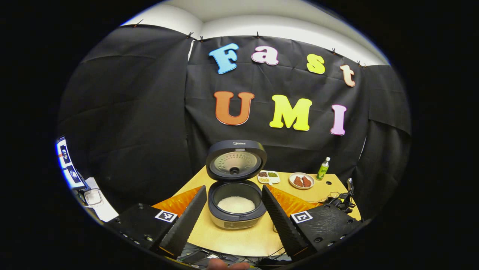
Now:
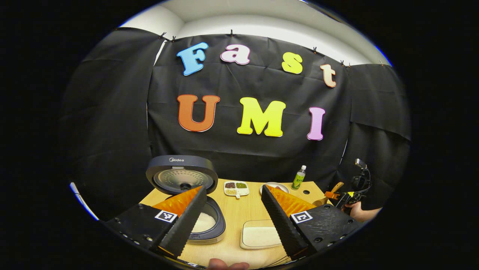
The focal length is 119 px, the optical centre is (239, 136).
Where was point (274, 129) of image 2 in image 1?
[302, 124]
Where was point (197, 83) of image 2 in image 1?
[232, 81]
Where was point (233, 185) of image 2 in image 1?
[265, 174]
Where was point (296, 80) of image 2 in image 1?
[320, 80]
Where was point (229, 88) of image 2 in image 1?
[261, 86]
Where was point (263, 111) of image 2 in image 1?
[292, 107]
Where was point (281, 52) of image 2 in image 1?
[305, 54]
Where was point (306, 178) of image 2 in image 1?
[329, 170]
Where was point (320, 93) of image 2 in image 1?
[342, 92]
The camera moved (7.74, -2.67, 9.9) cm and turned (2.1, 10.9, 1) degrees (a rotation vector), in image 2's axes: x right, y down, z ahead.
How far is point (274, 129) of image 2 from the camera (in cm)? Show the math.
Same point in image 1: (302, 124)
Lens distortion: too large to triangulate
Estimated depth ~ 81.6 cm
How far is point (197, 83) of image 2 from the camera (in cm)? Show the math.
Same point in image 1: (232, 81)
Lens distortion: too large to triangulate
Estimated depth ~ 73.9 cm
